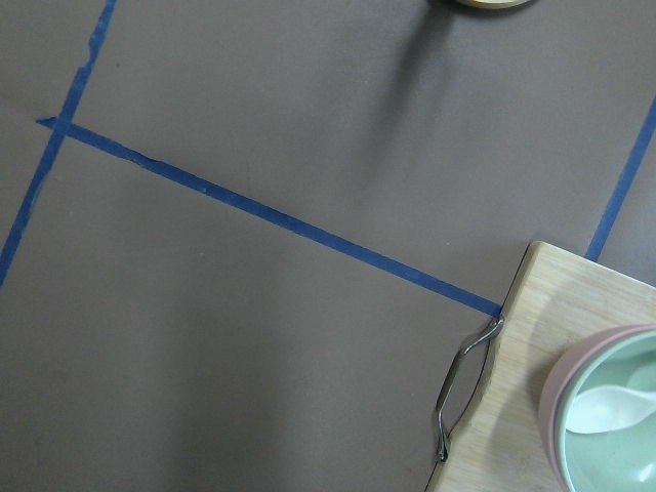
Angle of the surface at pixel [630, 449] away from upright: 75 degrees
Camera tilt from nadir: 2 degrees
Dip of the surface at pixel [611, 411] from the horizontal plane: 27 degrees
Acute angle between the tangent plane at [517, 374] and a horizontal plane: 2 degrees
